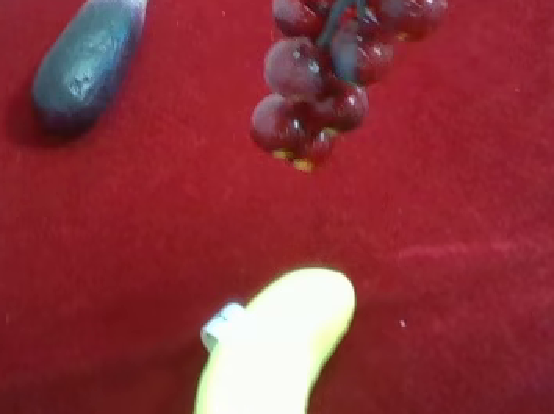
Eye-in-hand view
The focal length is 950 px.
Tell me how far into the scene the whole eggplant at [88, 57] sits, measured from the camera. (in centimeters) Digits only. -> 52.1
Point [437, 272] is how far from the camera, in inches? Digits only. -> 19.4
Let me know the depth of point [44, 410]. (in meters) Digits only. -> 0.417
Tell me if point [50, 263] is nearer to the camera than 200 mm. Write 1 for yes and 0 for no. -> 0
